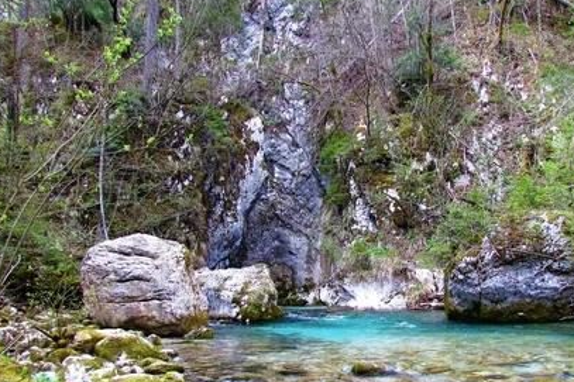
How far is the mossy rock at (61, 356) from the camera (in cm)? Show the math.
Opposite edges: (46, 357), (78, 353)
Physical span ≈ 31.9 cm
Apparent span = √((78 − 46)² + (357 − 353)²) = 32 px
Focal length ≈ 490 px
Depth = focal length × physical span ÷ apparent span = 490 × 31.9 ÷ 32 = 488.5 cm
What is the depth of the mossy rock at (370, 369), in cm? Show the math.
Opposite edges: (350, 369), (387, 369)
Physical span ≈ 38.6 cm
Apparent span = 387 − 350 = 37 px
Depth = focal length × physical span ÷ apparent span = 490 × 38.6 ÷ 37 = 511.2 cm
